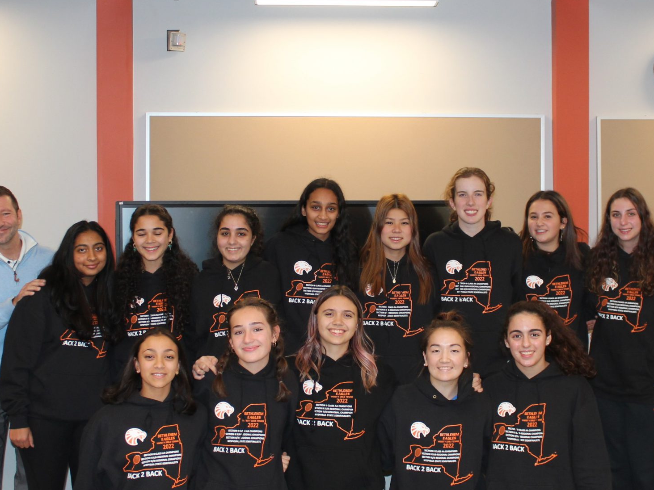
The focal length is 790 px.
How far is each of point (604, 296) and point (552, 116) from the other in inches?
58.6

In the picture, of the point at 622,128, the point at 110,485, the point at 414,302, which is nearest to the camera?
the point at 110,485

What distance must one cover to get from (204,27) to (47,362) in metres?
2.20

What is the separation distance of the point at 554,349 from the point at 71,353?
1844 mm

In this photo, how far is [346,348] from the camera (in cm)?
295

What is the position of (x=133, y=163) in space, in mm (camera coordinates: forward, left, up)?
(4511, 1071, 458)

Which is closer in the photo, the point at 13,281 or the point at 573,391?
the point at 573,391

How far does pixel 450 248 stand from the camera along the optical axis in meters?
3.47

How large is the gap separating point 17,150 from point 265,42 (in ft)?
4.91

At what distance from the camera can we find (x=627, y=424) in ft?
10.7

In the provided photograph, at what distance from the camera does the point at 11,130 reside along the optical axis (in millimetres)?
4526

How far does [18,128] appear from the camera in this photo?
452 centimetres

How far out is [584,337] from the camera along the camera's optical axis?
342 centimetres

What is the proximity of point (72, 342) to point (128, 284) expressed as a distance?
12.5 inches

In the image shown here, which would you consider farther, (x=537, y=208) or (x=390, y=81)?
(x=390, y=81)

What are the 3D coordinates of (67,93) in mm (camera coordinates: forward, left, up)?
(4515, 1433, 846)

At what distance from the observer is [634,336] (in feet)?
10.7

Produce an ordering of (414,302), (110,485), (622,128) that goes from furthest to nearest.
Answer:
(622,128), (414,302), (110,485)

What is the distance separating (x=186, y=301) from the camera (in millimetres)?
3356

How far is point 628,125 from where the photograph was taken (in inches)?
175

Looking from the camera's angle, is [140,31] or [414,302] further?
[140,31]

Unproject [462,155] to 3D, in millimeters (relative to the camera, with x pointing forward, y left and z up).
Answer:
(4447, -771, 512)

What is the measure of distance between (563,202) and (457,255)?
1.72 ft
